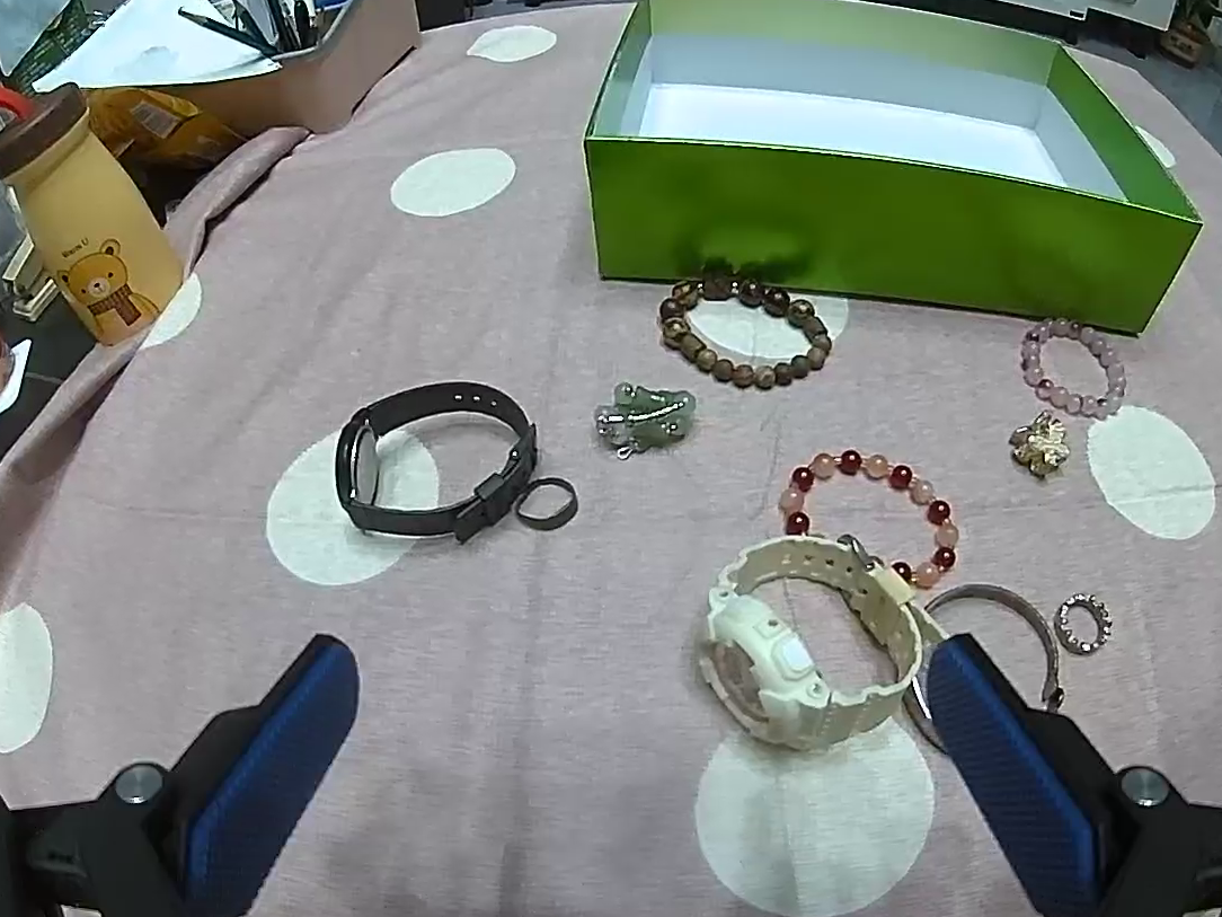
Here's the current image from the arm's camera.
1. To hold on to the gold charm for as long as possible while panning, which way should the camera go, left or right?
right
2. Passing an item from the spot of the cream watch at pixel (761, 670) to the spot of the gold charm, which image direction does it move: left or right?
right
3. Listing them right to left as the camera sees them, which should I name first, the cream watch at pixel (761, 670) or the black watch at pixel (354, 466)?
the cream watch
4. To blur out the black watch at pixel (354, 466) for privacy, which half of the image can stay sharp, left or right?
right
